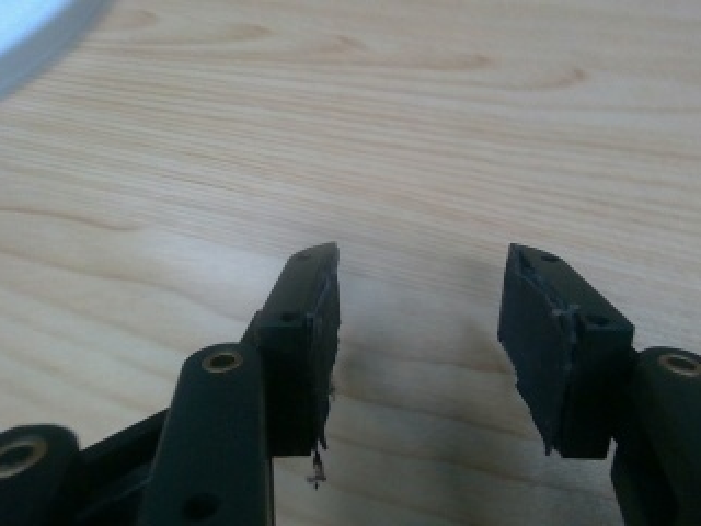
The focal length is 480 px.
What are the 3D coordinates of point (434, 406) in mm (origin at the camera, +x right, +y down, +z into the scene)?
(19, 33, 107)

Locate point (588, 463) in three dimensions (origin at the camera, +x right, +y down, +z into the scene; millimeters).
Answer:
(50, 43, 98)

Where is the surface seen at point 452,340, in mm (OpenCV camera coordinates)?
(25, 19, 115)

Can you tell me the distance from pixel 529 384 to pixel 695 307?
0.209 ft

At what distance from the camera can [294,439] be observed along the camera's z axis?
3.03 inches

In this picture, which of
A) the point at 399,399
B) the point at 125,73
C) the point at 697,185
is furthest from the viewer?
the point at 125,73

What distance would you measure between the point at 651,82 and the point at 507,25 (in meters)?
0.055

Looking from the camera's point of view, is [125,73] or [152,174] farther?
[125,73]

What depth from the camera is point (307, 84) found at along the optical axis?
6.57 inches

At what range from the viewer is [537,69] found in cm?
16.2

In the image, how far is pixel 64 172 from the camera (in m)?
0.155

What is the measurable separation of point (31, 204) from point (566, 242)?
0.517ft

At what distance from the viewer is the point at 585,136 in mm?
144

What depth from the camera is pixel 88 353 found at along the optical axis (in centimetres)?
12.2

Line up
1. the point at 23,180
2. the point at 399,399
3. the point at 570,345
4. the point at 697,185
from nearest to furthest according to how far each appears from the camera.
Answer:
the point at 570,345, the point at 399,399, the point at 697,185, the point at 23,180

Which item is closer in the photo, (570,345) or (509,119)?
(570,345)

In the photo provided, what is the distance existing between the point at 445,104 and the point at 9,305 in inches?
5.54

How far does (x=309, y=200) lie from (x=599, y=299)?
3.45 inches

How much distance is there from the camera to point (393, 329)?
0.387 ft

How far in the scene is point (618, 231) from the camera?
12.6 cm

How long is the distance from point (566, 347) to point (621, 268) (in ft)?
0.212

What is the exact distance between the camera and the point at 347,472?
102mm

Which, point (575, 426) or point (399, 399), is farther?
point (399, 399)
